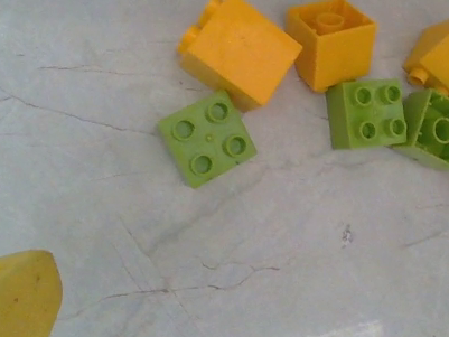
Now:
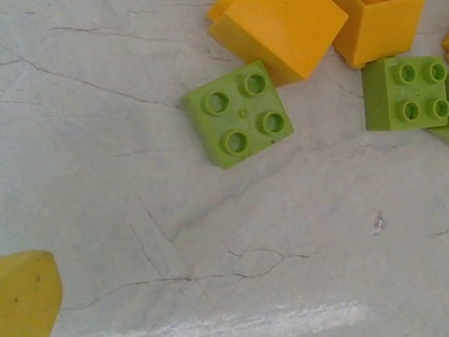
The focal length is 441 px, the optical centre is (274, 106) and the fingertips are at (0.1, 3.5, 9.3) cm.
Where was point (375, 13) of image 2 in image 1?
[329, 43]
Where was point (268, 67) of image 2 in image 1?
[231, 96]
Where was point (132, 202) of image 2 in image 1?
[113, 221]
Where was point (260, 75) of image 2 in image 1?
[223, 103]
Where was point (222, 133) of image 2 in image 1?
[190, 157]
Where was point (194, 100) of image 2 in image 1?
[165, 128]
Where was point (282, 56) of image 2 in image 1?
[241, 86]
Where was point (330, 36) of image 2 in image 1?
[286, 66]
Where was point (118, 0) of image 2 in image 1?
[97, 40]
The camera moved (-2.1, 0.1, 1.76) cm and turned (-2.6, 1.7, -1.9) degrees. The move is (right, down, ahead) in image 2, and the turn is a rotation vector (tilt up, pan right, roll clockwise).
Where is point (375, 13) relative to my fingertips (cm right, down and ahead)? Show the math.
Same point in image 1: (329, 43)
Lens distortion: small
Without the rotation = (329, 43) rotated by (2.6, -1.7, 1.9) degrees = (319, 24)
Parallax in x = 319 - 375 = -56 px
Pixels from centre = 319 - 274 = 45 px
Depth = (focal length × move right - pixels from centre × move ahead) / parallax = (441 × (-2.1) - 45 × 1.76) / (-56) = (-926.1 - 79.2) / (-56) = -1005.3 / (-56) = 18.0 cm
Right of the camera = (x - centre x) × depth / focal length = (375 - 274) × 18.0 / 441 = 4.1 cm
Down from the camera = (y - centre y) × depth / focal length = (13 - 106) × 18.0 / 441 = -3.8 cm
From the fingertips = (right, down, depth) - fingertips = (4.1, -3.8, 18.0) - (0.1, 3.5, 9.3) = (4.0, -7.3, 8.7) cm
Would the fingertips close on that exact spot? no
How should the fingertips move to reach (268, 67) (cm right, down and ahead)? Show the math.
Same point in image 1: (231, 96)
Lens distortion: small
Without the rotation = (231, 96) rotated by (2.6, -1.7, 1.9) degrees = (218, 74)
Parallax in x = 218 - 268 = -50 px
Pixels from centre = 218 - 274 = -56 px
Depth = (focal length × move right - pixels from centre × move ahead) / parallax = (441 × (-2.1) - (-56) × 1.76) / (-50) = (-926.1 - (-98.56)) / (-50) = -827.54 / (-50) = 16.6 cm
Right of the camera = (x - centre x) × depth / focal length = (268 - 274) × 16.6 / 441 = -0.2 cm
Down from the camera = (y - centre y) × depth / focal length = (67 - 106) × 16.6 / 441 = -1.5 cm
From the fingertips = (right, down, depth) - fingertips = (-0.2, -1.5, 16.6) - (0.1, 3.5, 9.3) = (-0.3, -5.0, 7.3) cm
Would the fingertips close on that exact spot? no
